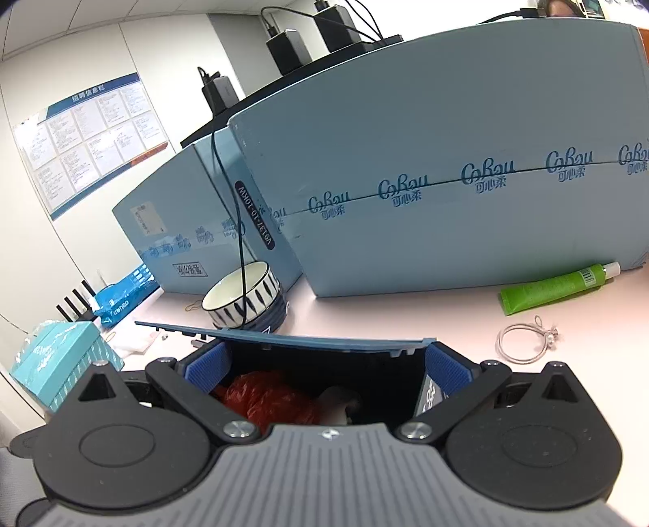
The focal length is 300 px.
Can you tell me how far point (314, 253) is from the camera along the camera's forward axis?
39.4 cm

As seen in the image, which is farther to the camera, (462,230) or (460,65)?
(462,230)

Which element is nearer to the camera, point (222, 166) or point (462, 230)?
point (462, 230)

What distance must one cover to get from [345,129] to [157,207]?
1.355 feet

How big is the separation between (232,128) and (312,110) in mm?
110

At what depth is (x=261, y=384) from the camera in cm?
21.2

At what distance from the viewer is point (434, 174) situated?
0.271m

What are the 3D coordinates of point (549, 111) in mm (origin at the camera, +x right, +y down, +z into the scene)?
(197, -140, 186)

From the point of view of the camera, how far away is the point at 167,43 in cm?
197.0

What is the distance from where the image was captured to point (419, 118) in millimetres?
244

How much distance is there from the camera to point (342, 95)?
256mm

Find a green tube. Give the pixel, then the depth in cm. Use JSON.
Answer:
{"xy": [556, 288], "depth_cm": 25.9}

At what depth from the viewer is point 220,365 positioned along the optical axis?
123mm

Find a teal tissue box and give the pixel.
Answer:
(65,361)

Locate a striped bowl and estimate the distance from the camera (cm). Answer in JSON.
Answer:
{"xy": [261, 297], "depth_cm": 38.4}

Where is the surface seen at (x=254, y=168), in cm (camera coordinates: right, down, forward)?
(-9.0, -12.3, 34.8)

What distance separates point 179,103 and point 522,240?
286.4 cm

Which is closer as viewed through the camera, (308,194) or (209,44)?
(308,194)

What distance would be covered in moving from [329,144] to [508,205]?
0.193 m

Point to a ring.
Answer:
(527, 341)

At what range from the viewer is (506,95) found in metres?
0.197

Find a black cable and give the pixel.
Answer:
[240,243]
